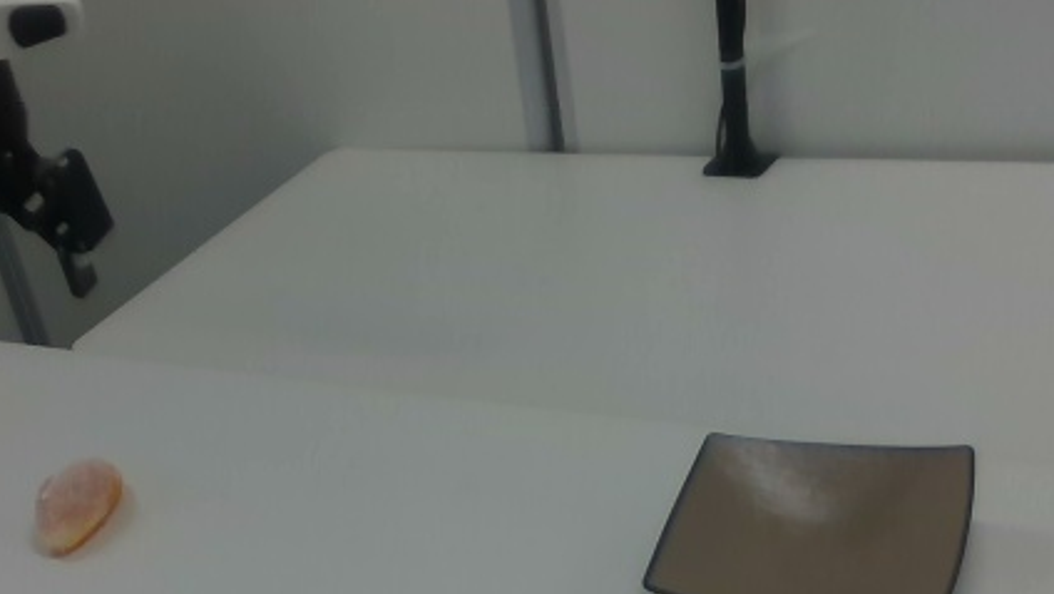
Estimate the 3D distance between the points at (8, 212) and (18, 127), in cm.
5.7
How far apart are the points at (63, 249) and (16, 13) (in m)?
0.157
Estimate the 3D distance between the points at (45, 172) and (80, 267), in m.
0.080
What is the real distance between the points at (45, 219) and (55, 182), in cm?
4.1
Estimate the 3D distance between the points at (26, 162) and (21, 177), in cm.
1.1
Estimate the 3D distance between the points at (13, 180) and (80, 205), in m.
0.044
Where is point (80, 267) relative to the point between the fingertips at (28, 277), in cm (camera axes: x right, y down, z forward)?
4.4, -0.1, -3.9
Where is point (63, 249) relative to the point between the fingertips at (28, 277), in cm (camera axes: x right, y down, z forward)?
3.7, -1.0, -5.5
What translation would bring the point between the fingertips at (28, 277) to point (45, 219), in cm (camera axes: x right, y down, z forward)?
2.8, -2.8, -6.4
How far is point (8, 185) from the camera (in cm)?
94.8
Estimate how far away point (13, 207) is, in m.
0.953
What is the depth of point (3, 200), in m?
0.950
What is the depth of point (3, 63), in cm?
91.1
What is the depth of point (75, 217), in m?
0.945
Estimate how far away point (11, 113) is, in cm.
91.9
